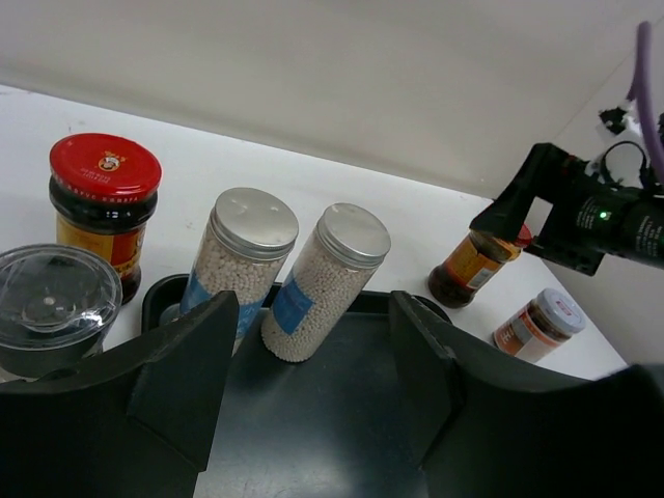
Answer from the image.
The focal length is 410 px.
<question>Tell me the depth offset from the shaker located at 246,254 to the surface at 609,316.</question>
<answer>48.2 cm</answer>
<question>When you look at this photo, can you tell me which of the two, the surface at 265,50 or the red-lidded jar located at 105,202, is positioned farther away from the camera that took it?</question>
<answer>The surface at 265,50</answer>
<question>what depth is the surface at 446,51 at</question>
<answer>63.2 cm</answer>
